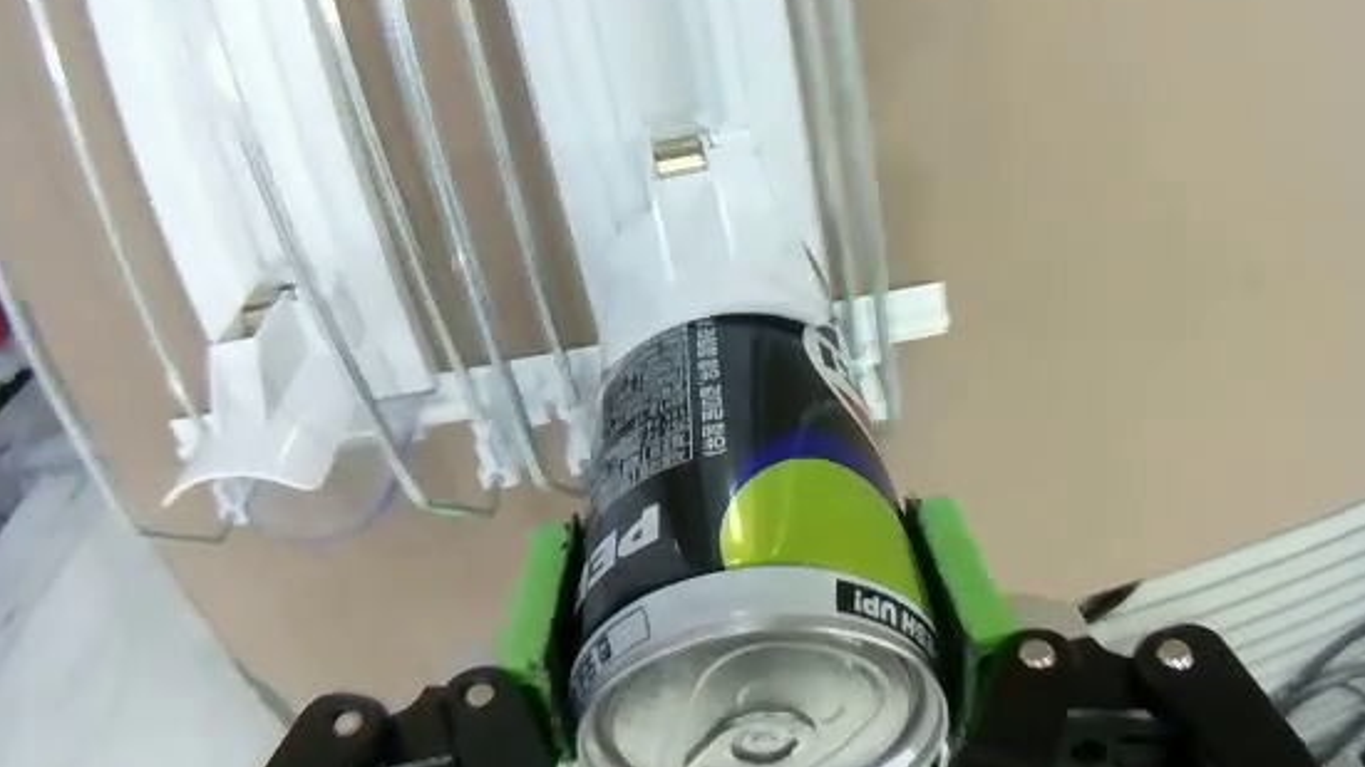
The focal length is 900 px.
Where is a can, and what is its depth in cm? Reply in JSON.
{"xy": [755, 693], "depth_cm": 11.2}
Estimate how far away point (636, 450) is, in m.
0.14
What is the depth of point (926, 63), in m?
0.23
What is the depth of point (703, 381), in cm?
15.1
